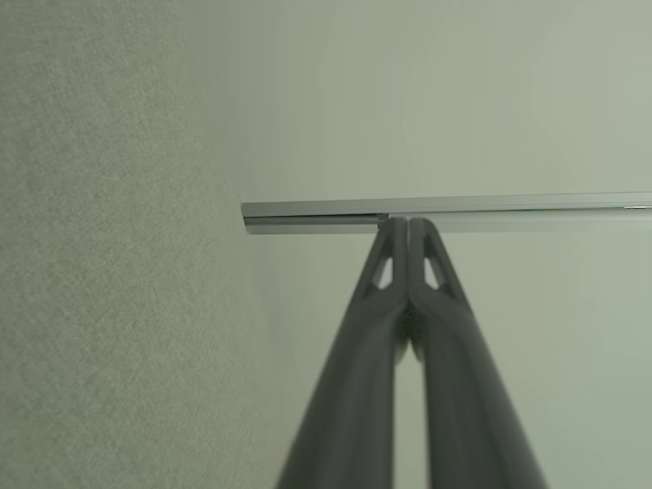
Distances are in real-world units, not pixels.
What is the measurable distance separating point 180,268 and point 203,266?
35mm

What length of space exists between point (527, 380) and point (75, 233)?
0.884m

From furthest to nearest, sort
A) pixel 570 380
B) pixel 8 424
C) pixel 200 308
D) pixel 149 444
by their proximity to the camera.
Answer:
pixel 570 380, pixel 200 308, pixel 149 444, pixel 8 424

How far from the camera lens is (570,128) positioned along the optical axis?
0.616 meters

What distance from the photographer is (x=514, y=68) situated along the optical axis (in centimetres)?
59.2

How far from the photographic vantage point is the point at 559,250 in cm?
72.2

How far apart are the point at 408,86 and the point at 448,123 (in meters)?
0.084

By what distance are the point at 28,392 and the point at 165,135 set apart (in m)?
0.164

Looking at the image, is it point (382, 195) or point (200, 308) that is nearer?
point (200, 308)

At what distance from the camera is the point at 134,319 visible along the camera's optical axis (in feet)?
0.904

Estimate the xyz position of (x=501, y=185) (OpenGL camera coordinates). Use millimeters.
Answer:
(286, 95, -685)

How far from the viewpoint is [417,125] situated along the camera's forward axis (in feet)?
2.178

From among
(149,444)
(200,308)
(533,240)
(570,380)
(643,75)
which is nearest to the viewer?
(149,444)

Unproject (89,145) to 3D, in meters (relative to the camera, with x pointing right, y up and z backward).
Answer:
(-0.115, 0.050, -0.241)

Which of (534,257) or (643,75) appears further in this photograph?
(534,257)

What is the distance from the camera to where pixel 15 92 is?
20.0 centimetres

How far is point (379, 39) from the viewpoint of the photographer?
0.612 meters

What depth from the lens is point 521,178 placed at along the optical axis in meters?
0.672

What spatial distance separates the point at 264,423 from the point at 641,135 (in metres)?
0.656

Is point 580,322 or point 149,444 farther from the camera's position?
point 580,322

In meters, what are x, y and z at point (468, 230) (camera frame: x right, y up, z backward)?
(0.238, 0.022, -0.718)

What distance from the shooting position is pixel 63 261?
22.6 cm

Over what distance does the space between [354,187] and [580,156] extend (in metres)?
0.372
